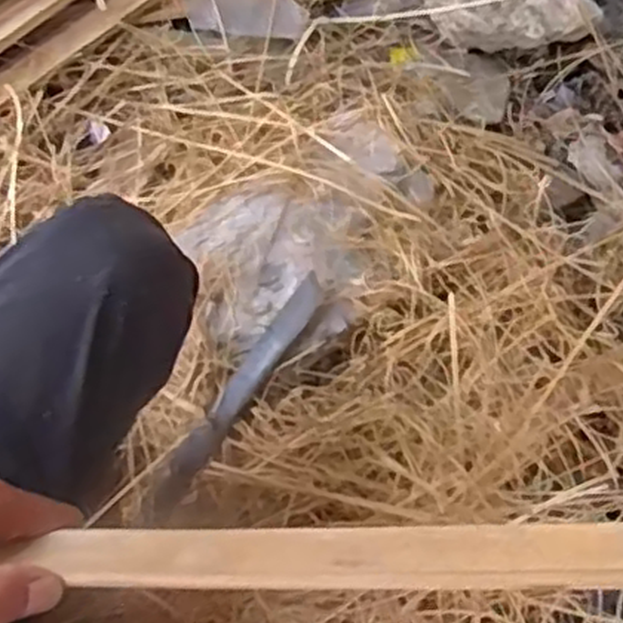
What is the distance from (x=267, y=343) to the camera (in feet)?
2.75

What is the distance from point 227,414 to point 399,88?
482 mm

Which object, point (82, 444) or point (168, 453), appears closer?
point (82, 444)

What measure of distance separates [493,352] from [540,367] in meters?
0.05

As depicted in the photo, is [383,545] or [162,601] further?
[162,601]

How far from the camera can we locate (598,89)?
3.542 ft

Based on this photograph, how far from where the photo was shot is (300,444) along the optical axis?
81.7 cm

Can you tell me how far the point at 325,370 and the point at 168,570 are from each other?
0.50 metres

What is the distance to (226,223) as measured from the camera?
884 mm

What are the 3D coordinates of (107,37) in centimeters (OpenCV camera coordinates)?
(-24.3, -32.6, 98.9)

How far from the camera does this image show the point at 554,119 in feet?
3.49

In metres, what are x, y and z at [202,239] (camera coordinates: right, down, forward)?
(-0.114, -0.076, 0.878)

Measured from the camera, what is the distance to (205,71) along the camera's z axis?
101.0cm

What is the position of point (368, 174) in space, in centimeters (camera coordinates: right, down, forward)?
(6.2, -14.8, 90.4)

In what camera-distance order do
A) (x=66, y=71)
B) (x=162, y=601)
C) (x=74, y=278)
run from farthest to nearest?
(x=66, y=71), (x=162, y=601), (x=74, y=278)

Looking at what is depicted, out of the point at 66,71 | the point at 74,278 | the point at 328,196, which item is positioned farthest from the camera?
the point at 66,71

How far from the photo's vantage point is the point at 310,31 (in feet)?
3.28

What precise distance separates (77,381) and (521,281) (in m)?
0.51

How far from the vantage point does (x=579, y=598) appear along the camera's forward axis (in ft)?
2.61

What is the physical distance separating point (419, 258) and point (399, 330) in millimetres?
81

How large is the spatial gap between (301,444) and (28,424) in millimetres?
359

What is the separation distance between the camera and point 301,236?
88.3cm

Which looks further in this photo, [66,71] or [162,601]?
[66,71]
